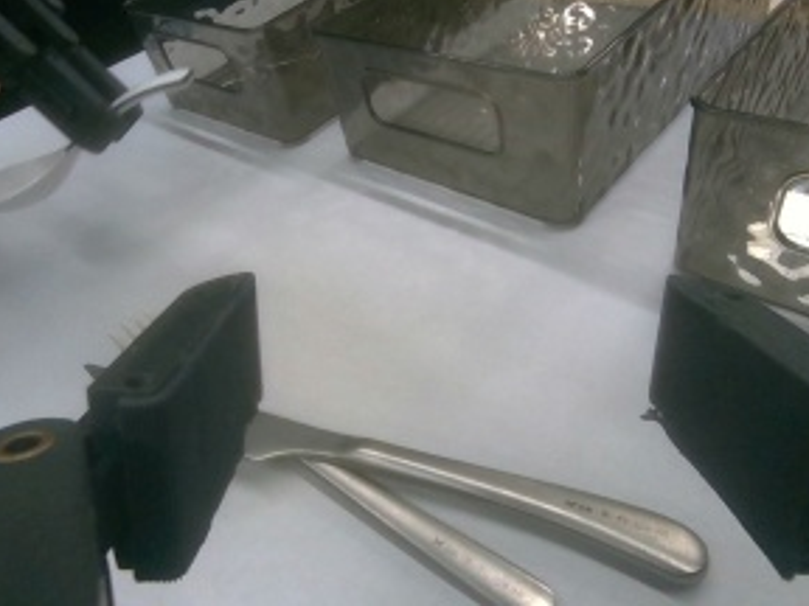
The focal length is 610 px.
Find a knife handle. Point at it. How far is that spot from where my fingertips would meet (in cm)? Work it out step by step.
Where the fingertips would meet: at (448, 316), depth ~ 11.2 cm
Knife handle: at (630, 528), depth ~ 17.5 cm
Ahead = object depth - fingertip depth = 17.5 - 11.2 = 6.3 cm
Right of the fingertips ~ 5.8 cm
Down from the fingertips ~ 6.6 cm
Distance = sqrt(ahead**2 + right**2 + down**2) = sqrt(6.3**2 + 5.8**2 + 6.6**2) = 10.8 cm
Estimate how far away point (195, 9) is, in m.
0.450
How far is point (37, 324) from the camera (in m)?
0.302
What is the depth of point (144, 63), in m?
0.536
